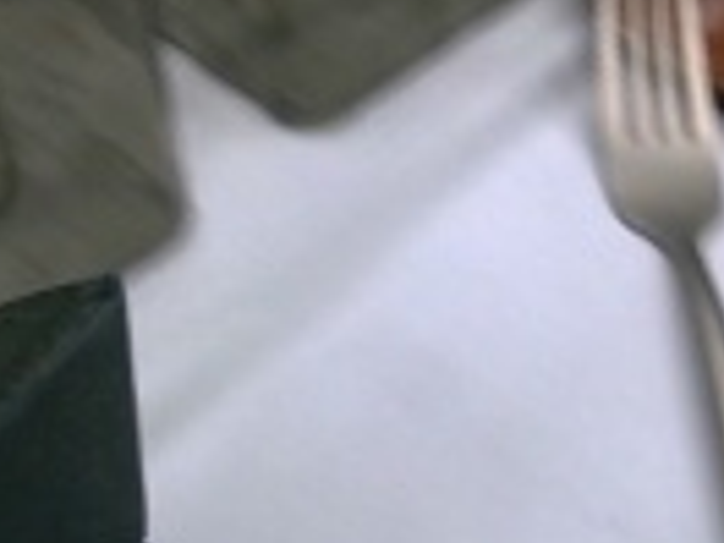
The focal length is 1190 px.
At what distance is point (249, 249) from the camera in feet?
0.75

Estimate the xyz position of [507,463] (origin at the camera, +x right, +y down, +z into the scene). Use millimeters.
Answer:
(24, 32, 195)

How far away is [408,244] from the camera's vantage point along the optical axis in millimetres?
227

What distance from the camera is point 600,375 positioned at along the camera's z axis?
0.20 m

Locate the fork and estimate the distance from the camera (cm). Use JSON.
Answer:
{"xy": [671, 123], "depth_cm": 23.7}

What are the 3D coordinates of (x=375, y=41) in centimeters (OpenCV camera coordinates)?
(0.3, -4.7, 24.2)

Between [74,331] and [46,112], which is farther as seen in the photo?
[46,112]

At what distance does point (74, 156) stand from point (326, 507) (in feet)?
0.23

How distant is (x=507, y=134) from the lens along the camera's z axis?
247mm

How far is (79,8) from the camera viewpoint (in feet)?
0.60

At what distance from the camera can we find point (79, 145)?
19.6 cm

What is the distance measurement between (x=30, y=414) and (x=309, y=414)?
0.400 ft

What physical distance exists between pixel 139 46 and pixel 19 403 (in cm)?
12.3

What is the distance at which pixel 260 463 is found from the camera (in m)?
0.20

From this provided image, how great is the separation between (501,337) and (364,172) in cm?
4.9

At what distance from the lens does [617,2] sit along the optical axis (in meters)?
0.25

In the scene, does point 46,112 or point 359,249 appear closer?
point 46,112
